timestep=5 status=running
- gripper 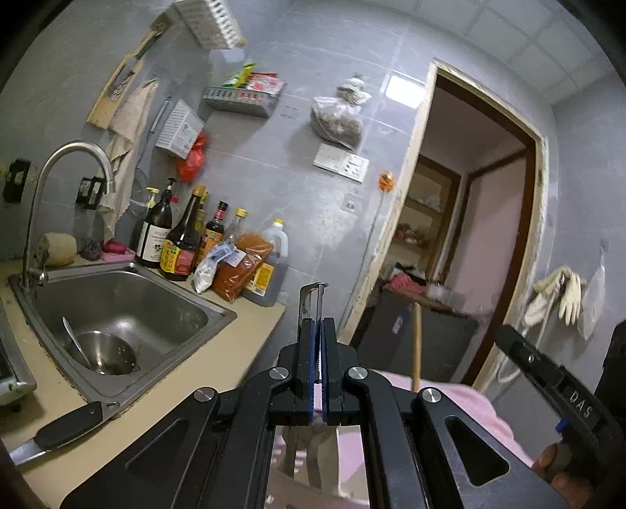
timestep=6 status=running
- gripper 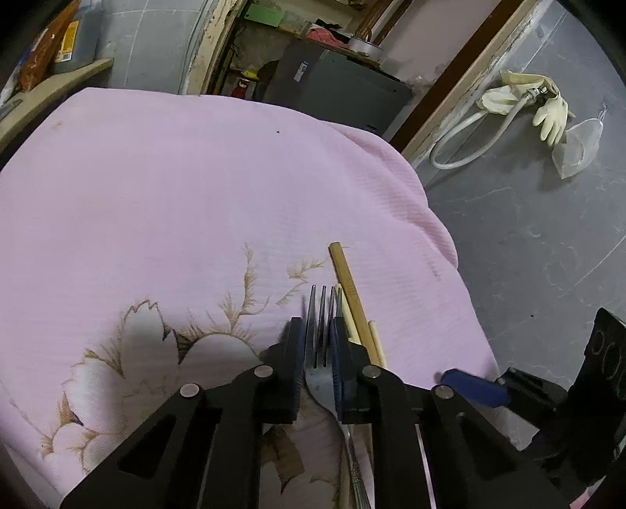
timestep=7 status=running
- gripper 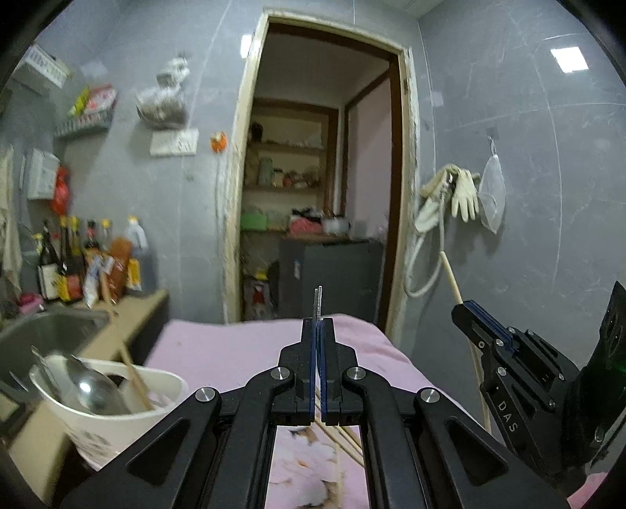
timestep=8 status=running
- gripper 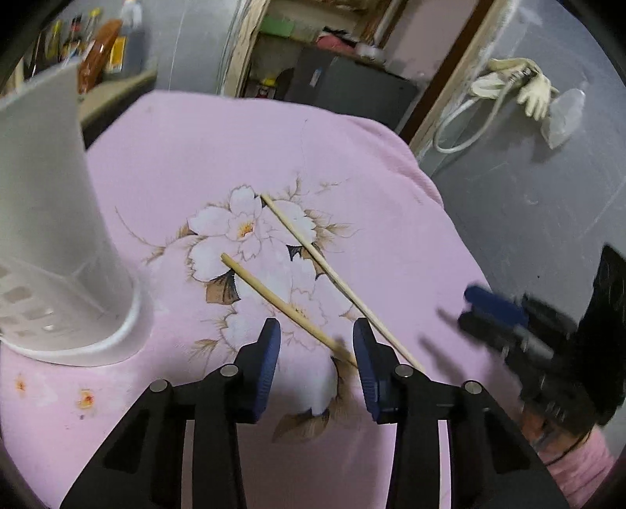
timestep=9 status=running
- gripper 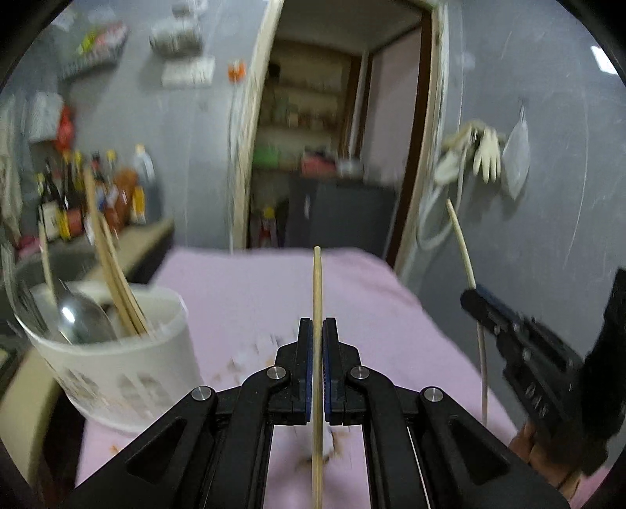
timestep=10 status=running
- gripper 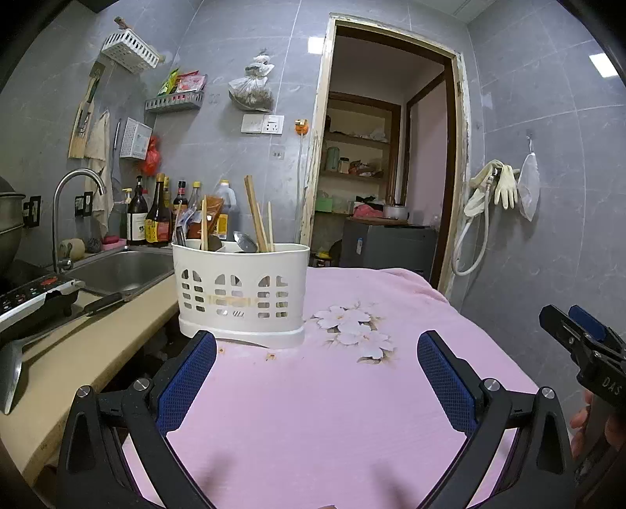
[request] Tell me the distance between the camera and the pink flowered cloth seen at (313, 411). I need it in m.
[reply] 0.193
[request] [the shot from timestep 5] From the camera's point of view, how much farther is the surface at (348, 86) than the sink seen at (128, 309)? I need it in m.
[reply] 0.152
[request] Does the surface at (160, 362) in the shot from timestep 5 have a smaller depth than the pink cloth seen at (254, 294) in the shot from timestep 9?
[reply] Yes
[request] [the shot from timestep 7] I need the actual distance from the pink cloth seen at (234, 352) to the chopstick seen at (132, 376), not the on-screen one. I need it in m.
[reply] 0.268
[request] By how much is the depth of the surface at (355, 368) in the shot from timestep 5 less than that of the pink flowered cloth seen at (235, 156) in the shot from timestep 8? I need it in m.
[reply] 0.139
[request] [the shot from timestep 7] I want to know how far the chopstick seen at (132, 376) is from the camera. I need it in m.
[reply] 0.151
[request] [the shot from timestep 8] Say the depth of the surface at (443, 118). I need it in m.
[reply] 0.654
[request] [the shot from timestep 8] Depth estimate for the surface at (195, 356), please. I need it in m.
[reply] 0.109
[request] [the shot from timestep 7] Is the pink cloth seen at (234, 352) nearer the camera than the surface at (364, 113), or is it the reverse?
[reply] pink cloth seen at (234, 352)
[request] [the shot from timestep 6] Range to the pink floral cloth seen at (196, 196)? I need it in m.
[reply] 0.133
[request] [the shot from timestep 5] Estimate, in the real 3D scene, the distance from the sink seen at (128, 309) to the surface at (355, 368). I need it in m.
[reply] 0.638
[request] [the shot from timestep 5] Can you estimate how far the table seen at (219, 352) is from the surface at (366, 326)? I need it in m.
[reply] 1.443
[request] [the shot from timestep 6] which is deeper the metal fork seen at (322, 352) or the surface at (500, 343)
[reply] surface at (500, 343)
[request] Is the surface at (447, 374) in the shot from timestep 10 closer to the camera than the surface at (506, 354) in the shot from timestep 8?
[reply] Yes
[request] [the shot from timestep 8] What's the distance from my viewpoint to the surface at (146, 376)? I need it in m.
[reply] 0.092
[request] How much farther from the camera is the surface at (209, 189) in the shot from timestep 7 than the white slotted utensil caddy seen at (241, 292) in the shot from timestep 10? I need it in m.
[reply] 0.434
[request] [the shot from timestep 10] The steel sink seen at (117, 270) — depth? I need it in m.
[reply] 0.606
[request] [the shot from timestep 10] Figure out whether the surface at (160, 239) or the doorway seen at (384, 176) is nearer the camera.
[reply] surface at (160, 239)
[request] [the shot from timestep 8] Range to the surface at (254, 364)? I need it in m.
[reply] 0.084
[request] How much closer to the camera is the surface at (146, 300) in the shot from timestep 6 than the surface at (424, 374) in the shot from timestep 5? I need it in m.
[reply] 1.059
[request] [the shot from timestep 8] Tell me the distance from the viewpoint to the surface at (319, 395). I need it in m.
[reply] 0.118
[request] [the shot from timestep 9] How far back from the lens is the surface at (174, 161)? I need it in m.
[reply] 0.616
